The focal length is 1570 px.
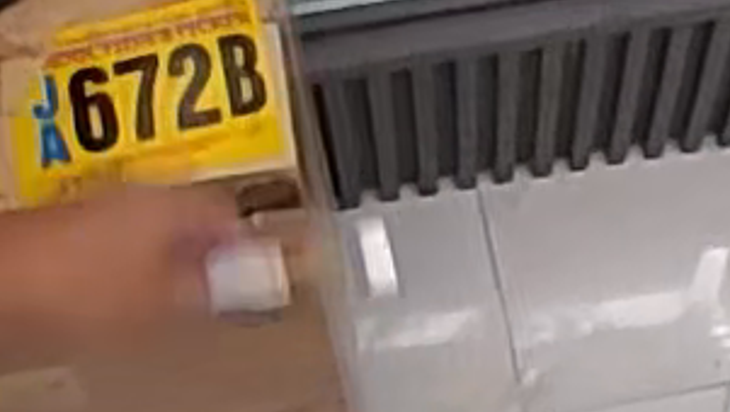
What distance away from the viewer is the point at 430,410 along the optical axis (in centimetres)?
149.8

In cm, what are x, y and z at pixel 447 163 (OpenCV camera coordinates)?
(8.5, -4.4, 160.7)

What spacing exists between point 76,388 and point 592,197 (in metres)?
0.775

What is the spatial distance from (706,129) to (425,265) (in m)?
0.314

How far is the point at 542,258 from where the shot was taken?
1.543 meters

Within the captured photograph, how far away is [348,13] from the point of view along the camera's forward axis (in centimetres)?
134.3

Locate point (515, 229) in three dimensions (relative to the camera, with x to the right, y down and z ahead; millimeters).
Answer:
(150, 23, 1558)

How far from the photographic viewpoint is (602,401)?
147.7 cm

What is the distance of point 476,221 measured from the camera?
1.568 meters

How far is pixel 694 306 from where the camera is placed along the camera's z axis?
4.898 feet

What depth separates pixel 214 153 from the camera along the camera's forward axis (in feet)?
2.723

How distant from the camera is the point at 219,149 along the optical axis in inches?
32.74

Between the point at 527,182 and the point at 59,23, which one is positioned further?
the point at 527,182

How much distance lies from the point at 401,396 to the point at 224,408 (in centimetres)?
53.5

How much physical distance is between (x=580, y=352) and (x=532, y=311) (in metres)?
0.065

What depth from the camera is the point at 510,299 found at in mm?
1538

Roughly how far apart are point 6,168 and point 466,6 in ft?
1.891

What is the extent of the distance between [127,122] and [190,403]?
0.208 metres

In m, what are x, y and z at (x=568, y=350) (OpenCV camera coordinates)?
(0.196, 0.139, 1.499)
